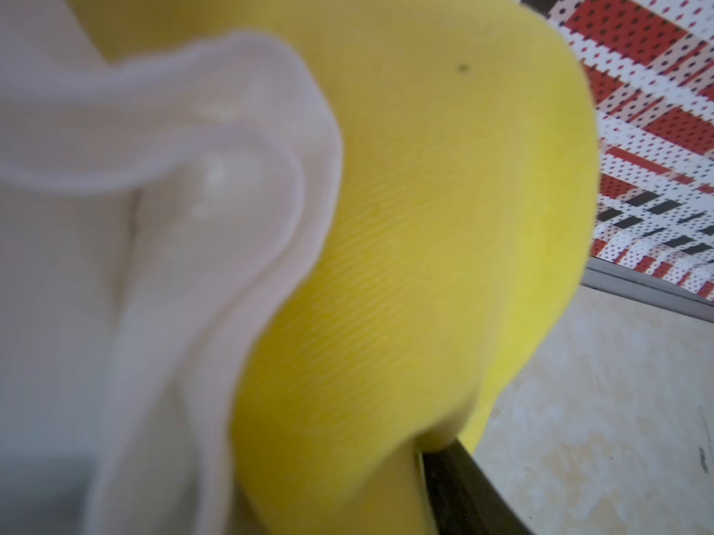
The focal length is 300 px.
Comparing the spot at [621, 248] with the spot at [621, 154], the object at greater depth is the spot at [621, 248].
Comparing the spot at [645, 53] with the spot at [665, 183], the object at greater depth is the spot at [665, 183].
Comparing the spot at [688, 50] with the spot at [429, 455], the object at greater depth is the spot at [688, 50].
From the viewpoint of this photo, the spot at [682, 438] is 303 millimetres away.
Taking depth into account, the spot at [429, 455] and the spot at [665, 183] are 367 millimetres apart.
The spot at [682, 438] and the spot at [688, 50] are 326 millimetres apart.
